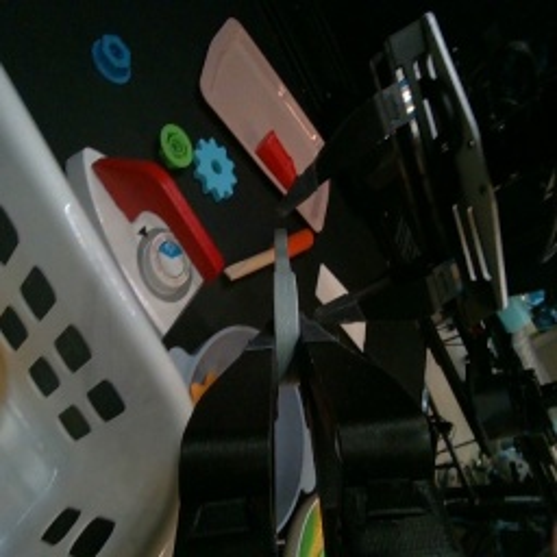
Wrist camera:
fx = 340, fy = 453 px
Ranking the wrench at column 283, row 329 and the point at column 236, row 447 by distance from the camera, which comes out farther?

wrench at column 283, row 329

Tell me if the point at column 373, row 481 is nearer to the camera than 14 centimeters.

yes

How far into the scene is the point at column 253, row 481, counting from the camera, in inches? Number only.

2.7

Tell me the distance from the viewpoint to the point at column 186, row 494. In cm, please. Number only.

6.9

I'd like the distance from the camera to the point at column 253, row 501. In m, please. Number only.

0.070

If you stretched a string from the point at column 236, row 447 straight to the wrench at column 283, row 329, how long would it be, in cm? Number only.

5.1

